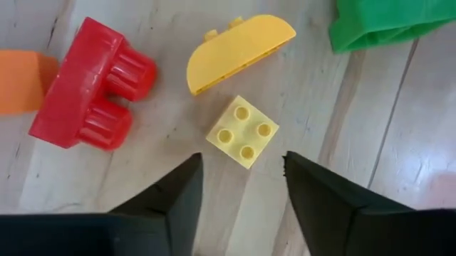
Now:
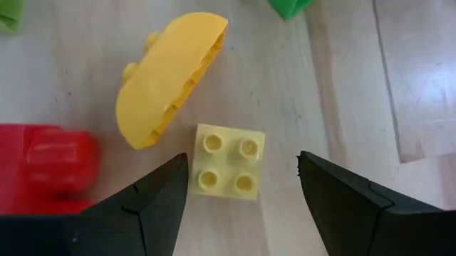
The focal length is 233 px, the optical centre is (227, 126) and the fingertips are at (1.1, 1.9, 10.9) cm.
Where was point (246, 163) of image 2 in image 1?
[256, 139]
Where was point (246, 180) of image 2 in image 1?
[248, 151]
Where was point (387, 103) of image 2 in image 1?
[377, 151]
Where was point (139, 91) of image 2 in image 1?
[210, 54]
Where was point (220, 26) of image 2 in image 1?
[288, 35]
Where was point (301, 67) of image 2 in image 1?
[327, 93]
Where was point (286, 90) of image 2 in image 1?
[308, 104]
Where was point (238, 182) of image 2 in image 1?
[243, 149]
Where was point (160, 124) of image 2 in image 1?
[207, 84]
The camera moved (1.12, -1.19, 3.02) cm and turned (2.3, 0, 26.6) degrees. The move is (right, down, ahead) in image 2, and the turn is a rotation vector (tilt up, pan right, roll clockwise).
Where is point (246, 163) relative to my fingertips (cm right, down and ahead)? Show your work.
Same point in image 1: (256, 139)
Lens distortion: small
Corrected for the turn = (256, 139) rotated by (-2.3, 0, -26.6) degrees = (261, 134)
Parallax in y = 134 − 163 = -29 px
Pixels from centre = 134 − 126 = 8 px
Depth = (focal length × move down − pixels from centre × move ahead) ÷ parallax = (233 × (-1.19) − 8 × 3.02) ÷ (-29) = (-277.27 − 24.16) ÷ (-29) = -301.43 ÷ (-29) = 10.4 cm
Right of the camera = (x − centre x) × depth ÷ focal length = (246 − 227) × 10.4 ÷ 233 = 0.8 cm
Down from the camera = (y − centre y) × depth ÷ focal length = (163 − 126) × 10.4 ÷ 233 = 1.7 cm
From the fingertips = (right, down, depth) − fingertips = (0.8, 1.7, 10.4) − (1.1, 1.9, 10.9) = (-0.3, -0.2, -0.5) cm
Between the fingers? yes
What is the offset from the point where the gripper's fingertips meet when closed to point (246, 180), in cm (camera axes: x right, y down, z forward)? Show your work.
Same point in image 1: (248, 151)
Lens distortion: small
Corrected for the turn = (248, 151) rotated by (-2.3, 0, -26.6) degrees = (259, 148)
Parallax in y = 148 − 180 = -32 px
Pixels from centre = 148 − 126 = 22 px
Depth = (focal length × move down − pixels from centre × move ahead) ÷ parallax = (233 × (-1.19) − 22 × 3.02) ÷ (-32) = (-277.27 − 66.44) ÷ (-32) = -343.71 ÷ (-32) = 10.7 cm
Right of the camera = (x − centre x) × depth ÷ focal length = (246 − 227) × 10.7 ÷ 233 = 0.9 cm
Down from the camera = (y − centre y) × depth ÷ focal length = (180 − 126) × 10.7 ÷ 233 = 2.5 cm
From the fingertips = (right, down, depth) − fingertips = (0.9, 2.5, 10.7) − (1.1, 1.9, 10.9) = (-0.2, 0.6, -0.2) cm
Between the fingers? yes
